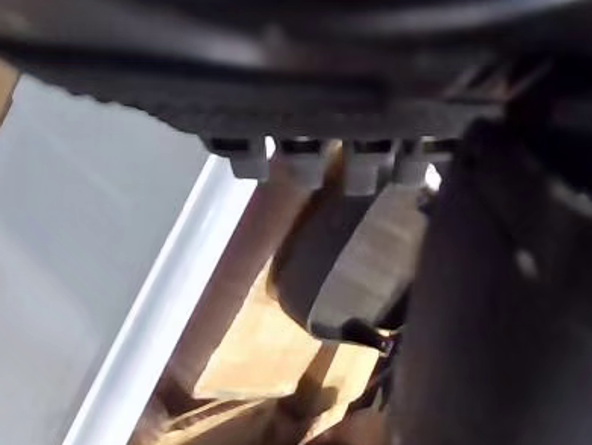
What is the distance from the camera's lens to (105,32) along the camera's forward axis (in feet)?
0.167

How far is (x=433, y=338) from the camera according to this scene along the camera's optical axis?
58 millimetres

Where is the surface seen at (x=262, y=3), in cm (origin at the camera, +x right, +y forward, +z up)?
(-0.3, 4.7, 2.3)

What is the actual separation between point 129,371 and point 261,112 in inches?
10.94

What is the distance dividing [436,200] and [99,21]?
4.6cm

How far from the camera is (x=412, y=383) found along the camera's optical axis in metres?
0.063

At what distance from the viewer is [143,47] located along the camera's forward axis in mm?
52

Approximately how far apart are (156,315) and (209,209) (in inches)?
2.98

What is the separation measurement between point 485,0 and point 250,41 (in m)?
0.025

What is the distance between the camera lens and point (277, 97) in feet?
0.190

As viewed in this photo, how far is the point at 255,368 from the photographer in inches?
16.63

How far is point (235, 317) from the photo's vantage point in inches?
14.21

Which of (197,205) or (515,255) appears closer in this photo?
(515,255)

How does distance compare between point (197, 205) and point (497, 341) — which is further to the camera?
point (197, 205)

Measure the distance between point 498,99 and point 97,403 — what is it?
1.069 ft

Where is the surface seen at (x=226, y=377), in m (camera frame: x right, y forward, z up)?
(-0.058, 0.395, -0.132)

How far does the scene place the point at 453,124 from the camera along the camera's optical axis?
6.7 centimetres

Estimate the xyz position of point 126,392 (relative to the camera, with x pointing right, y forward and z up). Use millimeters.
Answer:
(-108, 305, -109)

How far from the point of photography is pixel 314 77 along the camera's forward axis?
53mm

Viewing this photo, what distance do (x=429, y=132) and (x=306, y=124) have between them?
2.1 cm
